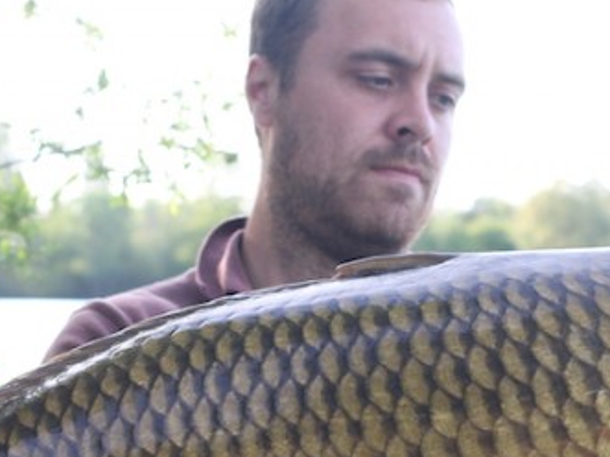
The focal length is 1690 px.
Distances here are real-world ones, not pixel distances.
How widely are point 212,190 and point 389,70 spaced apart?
157 cm

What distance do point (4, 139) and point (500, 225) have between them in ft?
68.4

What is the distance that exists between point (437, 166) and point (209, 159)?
57.8 inches

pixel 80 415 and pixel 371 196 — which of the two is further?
pixel 371 196

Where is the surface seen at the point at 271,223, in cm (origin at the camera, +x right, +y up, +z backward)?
(-5, 1, -264)

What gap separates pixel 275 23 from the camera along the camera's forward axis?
281 centimetres

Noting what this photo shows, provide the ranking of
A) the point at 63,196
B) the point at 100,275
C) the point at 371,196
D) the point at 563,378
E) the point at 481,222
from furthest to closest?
the point at 481,222 → the point at 100,275 → the point at 63,196 → the point at 371,196 → the point at 563,378

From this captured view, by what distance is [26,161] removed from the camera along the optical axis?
4073 mm

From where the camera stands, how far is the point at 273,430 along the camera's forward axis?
65.0 inches

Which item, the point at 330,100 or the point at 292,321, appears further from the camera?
the point at 330,100

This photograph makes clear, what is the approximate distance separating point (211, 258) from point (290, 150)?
211mm

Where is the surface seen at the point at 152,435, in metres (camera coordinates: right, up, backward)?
(-0.15, -0.21, -1.70)

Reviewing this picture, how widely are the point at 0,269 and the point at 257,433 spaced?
2765 mm

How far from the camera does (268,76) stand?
280cm

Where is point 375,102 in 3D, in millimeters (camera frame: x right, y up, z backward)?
(107, 193, -2616)

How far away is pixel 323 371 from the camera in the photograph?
1665mm

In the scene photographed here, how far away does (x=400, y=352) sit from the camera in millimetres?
1661

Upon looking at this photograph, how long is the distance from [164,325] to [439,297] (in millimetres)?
302

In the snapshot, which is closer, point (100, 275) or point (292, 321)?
point (292, 321)

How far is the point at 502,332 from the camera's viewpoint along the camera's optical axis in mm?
1653

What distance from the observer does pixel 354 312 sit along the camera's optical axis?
171cm

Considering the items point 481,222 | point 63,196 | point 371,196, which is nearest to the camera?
point 371,196

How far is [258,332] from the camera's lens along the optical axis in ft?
5.64
